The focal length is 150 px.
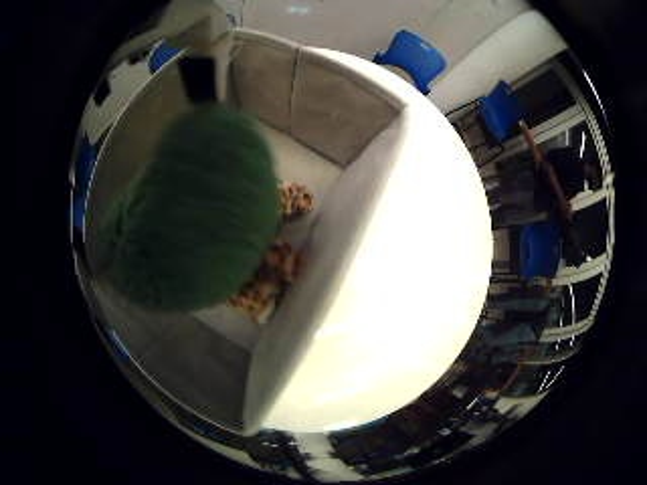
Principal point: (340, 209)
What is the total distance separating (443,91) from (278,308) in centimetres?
228.5

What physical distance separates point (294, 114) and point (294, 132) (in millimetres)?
38

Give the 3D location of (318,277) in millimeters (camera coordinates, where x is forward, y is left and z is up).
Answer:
(77, 13, -40)

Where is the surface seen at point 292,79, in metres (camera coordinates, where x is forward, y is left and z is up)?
(0.123, 0.052, 0.133)

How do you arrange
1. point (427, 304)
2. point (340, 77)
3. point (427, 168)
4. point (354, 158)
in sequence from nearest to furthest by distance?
1. point (340, 77)
2. point (354, 158)
3. point (427, 304)
4. point (427, 168)

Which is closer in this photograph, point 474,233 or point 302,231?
point 302,231

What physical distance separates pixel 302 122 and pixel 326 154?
0.06 metres

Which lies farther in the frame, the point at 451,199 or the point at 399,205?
the point at 451,199

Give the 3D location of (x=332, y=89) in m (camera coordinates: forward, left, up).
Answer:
(0.122, 0.009, 0.112)

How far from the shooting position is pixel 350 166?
7.54 inches

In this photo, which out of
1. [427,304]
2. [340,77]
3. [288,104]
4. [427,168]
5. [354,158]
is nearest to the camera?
[340,77]

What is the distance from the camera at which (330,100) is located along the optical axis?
13.3cm

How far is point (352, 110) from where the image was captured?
0.444 ft

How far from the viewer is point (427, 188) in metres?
0.31

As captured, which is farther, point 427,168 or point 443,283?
point 427,168

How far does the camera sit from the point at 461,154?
42.1 centimetres

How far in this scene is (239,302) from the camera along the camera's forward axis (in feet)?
0.35

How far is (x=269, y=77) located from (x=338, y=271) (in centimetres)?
20.4

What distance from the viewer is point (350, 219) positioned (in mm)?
85

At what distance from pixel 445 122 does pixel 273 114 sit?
576 millimetres

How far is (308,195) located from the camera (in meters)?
0.19

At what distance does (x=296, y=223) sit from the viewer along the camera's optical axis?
197 mm

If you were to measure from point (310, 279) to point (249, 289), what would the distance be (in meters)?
0.07
